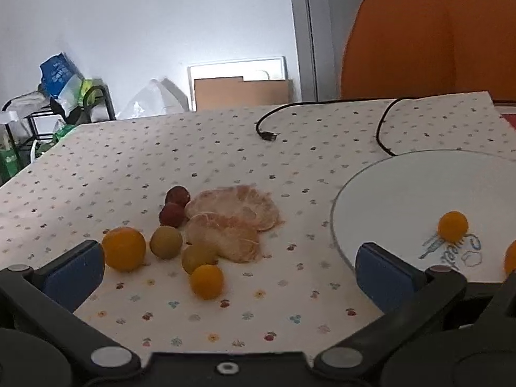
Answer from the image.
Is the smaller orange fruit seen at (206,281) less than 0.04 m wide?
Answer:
Yep
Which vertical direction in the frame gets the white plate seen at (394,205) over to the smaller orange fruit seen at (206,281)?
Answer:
down
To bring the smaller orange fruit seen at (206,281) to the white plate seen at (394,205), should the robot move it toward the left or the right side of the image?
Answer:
right
